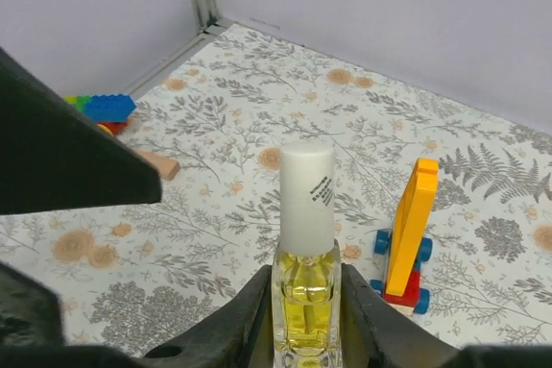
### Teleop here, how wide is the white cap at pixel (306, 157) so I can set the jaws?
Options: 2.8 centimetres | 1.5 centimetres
1.5 centimetres

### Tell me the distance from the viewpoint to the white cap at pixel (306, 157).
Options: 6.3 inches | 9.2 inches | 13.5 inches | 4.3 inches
4.3 inches

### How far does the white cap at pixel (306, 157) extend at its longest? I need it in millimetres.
31 millimetres

